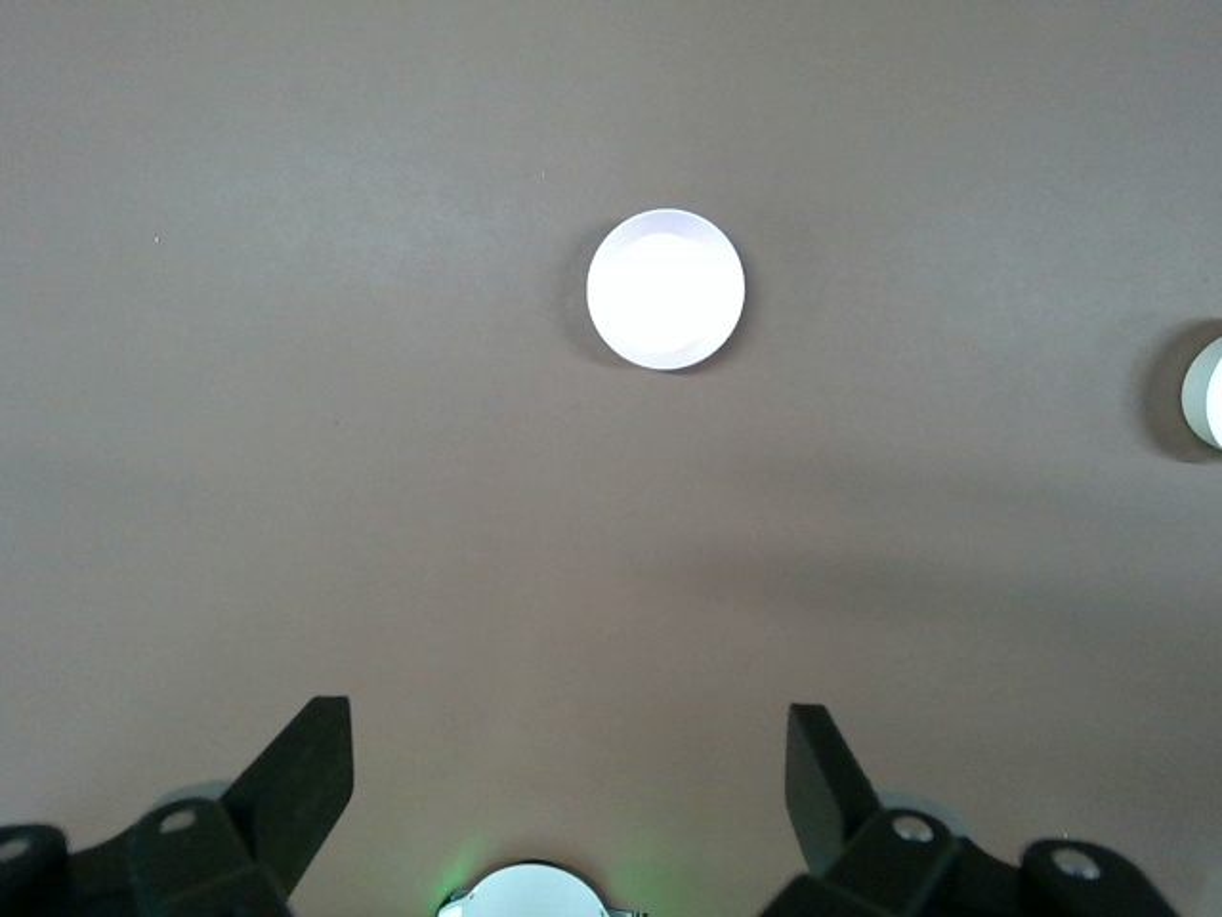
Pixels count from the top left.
**how wide the white bowl at pixel (663, 285) is, in mm?**
roughly 123 mm

**Checking: how far is the white bowl at pixel (663, 285) from my camera right now, in mm?**
roughly 595 mm

